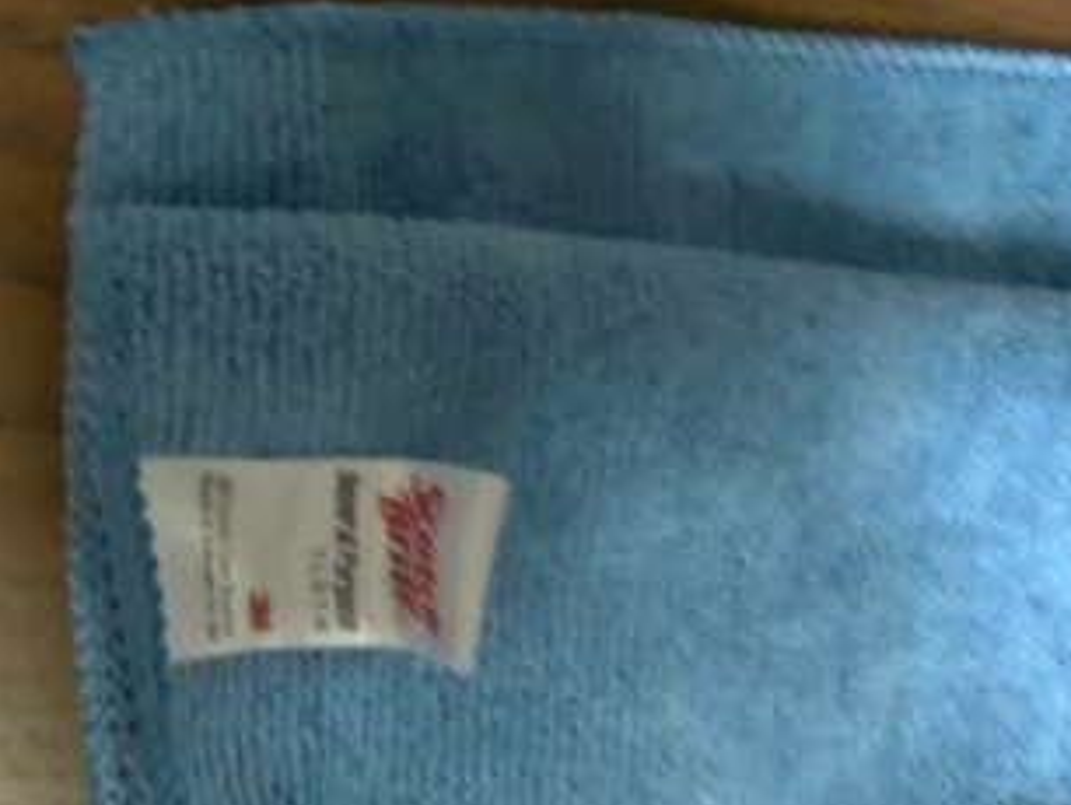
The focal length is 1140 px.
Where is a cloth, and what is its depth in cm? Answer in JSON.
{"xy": [1058, 397], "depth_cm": 14.3}
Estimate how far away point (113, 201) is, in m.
0.12
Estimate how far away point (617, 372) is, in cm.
12.5
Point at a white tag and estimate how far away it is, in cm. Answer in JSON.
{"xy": [320, 551], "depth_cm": 11.9}
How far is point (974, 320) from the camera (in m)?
0.14
